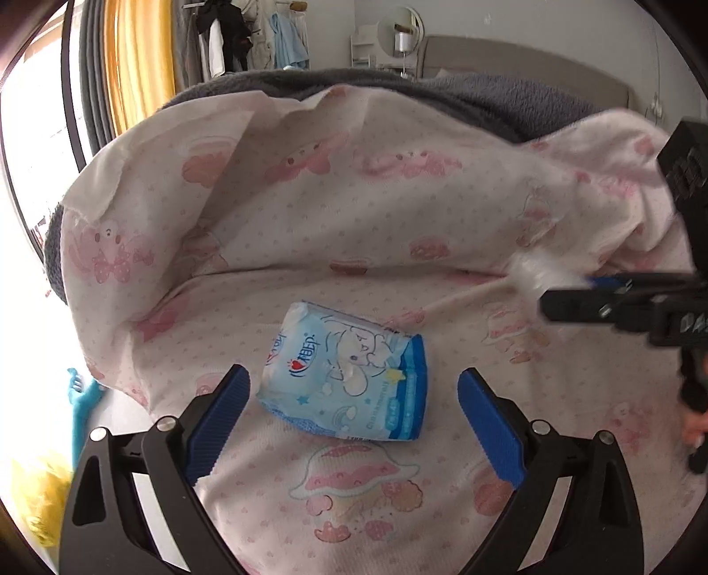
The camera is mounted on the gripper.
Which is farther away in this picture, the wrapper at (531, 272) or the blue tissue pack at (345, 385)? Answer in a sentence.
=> I'd go with the wrapper.
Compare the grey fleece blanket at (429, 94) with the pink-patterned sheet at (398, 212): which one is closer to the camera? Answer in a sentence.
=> The pink-patterned sheet is nearer.
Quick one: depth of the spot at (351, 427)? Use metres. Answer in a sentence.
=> The depth is 0.099 m.
